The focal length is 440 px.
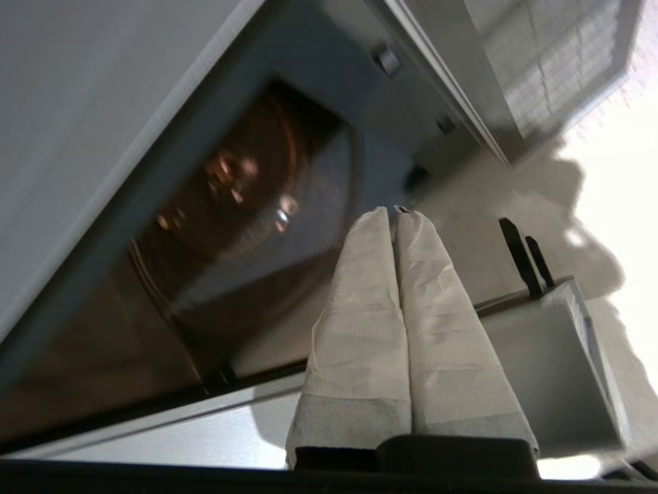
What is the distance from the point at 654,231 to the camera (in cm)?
29.1

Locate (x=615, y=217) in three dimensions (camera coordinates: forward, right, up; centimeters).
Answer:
(30.3, 20.4, 2.1)

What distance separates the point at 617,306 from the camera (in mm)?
304

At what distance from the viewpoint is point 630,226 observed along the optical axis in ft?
0.98

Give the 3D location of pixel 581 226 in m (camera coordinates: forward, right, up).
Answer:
(0.313, 0.185, 0.015)

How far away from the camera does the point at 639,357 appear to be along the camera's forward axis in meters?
0.30

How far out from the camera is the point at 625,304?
301 mm

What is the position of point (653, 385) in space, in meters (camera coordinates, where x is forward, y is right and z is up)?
(0.293, 0.227, -0.097)

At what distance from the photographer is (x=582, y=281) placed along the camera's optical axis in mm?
314

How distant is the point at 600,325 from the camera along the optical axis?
308 mm

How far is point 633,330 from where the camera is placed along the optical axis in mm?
299

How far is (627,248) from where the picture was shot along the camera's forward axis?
300 millimetres
